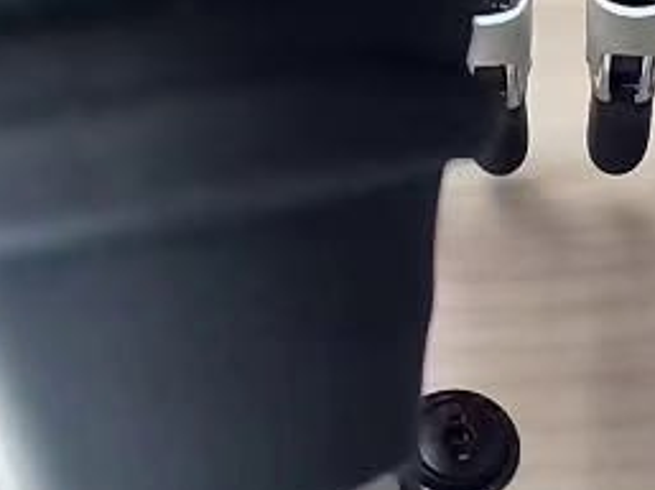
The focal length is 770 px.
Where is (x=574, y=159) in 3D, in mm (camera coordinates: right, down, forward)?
(69, -25, 212)

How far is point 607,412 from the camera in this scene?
18.5cm

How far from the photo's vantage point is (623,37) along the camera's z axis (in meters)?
0.15

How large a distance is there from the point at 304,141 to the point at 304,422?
20mm

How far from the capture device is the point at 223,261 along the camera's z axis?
0.182ft

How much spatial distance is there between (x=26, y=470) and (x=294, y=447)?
0.064 feet

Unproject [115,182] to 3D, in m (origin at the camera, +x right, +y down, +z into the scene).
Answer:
(-0.013, -0.004, 0.054)

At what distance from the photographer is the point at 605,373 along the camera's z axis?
0.19 meters

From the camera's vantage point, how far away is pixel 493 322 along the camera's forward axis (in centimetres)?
19.7

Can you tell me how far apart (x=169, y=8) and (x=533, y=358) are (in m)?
0.16

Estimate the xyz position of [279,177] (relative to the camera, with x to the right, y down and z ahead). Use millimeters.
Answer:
(-3, -4, 55)

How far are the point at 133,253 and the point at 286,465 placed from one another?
0.060ft

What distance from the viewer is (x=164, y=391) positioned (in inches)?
2.21

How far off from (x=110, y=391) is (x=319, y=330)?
1.5cm

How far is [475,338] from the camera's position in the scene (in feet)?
0.64

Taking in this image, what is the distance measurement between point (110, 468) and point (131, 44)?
29 mm

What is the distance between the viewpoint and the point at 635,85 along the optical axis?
0.16 meters

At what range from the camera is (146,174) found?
0.05 metres
